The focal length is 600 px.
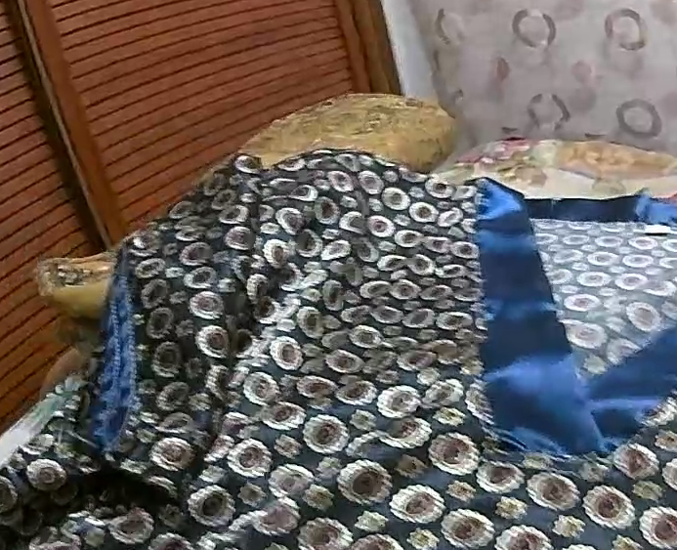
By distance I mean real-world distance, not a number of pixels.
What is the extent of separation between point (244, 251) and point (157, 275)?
46 mm

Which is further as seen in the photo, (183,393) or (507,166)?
(507,166)

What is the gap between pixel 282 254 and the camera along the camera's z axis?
0.322 m

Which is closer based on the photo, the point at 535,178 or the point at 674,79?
the point at 535,178

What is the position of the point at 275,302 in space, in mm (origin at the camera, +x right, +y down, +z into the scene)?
(-31, 13, 304)

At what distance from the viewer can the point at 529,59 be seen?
1.966 meters

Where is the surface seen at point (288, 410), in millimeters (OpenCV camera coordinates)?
(-21, 56, 254)

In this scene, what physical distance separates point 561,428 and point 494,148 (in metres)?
1.228

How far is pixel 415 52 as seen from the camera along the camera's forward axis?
2.248 m

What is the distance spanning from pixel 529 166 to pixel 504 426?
3.608 ft

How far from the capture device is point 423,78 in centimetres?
228.2

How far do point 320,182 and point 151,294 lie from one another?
121mm

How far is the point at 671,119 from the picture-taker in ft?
5.653

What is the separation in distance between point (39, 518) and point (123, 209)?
73.7 cm

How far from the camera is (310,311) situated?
0.302 meters

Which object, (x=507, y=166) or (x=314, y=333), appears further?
(x=507, y=166)

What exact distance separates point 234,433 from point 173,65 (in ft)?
2.826

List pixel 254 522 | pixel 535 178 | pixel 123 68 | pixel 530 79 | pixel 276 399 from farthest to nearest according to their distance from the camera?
pixel 530 79 → pixel 535 178 → pixel 123 68 → pixel 276 399 → pixel 254 522

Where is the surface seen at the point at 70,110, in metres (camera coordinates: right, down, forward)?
(-0.388, -0.260, 0.829)

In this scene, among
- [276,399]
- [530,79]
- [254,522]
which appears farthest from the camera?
[530,79]

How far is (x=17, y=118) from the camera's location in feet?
2.573

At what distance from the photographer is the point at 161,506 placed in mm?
222

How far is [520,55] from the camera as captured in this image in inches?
78.18
